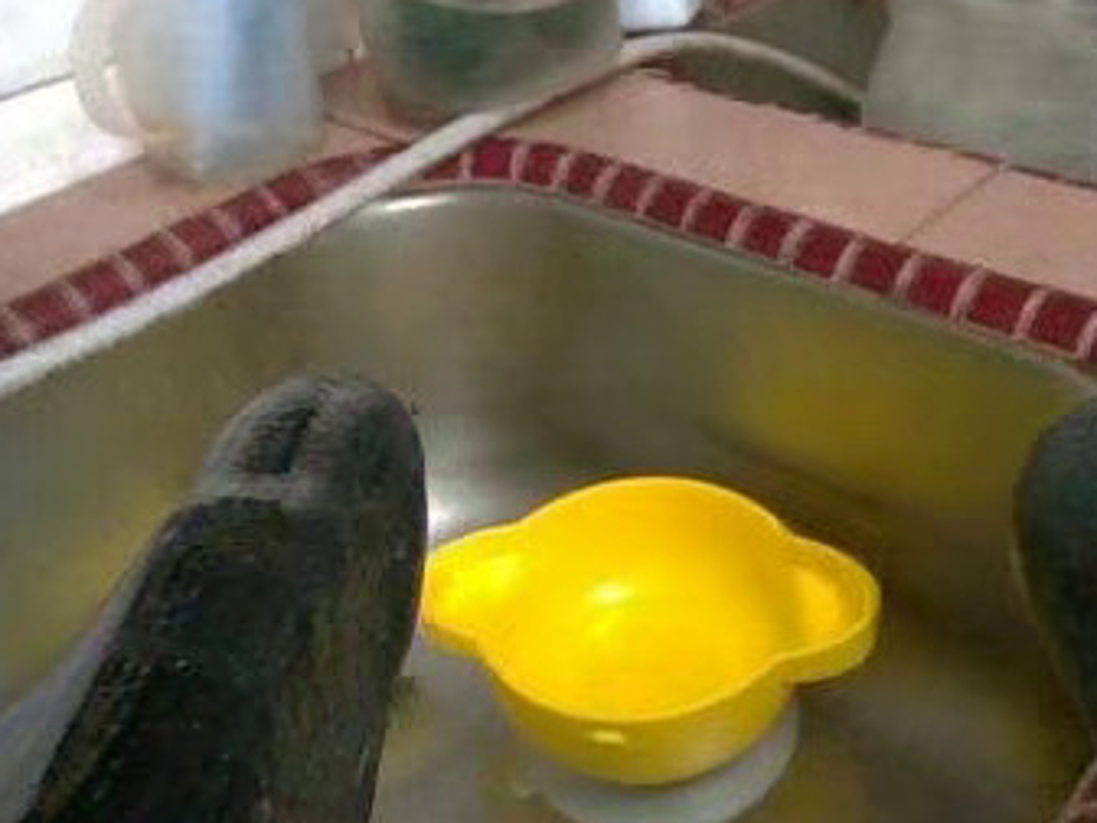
To grasp the yellow bowl, the gripper must open about 10.5 cm.
The yellow bowl appears at a camera distance of 42.5 cm.
